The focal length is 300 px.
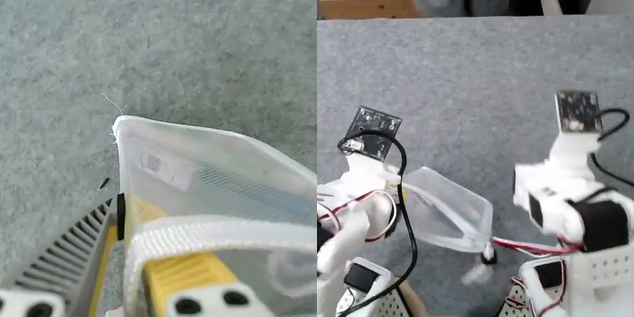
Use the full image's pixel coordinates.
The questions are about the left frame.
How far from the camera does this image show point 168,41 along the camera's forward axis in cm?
31.8

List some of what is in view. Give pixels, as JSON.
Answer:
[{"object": "white label", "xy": [165, 168]}]

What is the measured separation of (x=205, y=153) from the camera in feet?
0.896

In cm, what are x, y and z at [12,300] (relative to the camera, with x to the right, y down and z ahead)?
(-3.4, 3.3, 6.8)

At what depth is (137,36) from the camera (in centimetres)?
31.6

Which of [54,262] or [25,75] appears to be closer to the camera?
[54,262]

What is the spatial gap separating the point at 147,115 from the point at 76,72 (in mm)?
86

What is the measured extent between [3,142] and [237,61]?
0.822ft

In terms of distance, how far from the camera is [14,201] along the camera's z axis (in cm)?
27.5

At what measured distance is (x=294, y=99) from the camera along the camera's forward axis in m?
0.318

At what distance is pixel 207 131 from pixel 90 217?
0.661 ft

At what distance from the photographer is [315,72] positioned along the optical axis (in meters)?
0.326

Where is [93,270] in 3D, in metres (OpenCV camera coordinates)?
(-0.020, 0.035, 0.092)

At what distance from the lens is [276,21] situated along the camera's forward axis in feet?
1.092

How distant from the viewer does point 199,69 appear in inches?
12.40

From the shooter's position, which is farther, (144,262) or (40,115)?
(40,115)

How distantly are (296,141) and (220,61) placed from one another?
0.111m

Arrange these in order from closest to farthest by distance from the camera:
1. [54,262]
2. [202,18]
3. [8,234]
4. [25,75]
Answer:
1. [54,262]
2. [8,234]
3. [25,75]
4. [202,18]
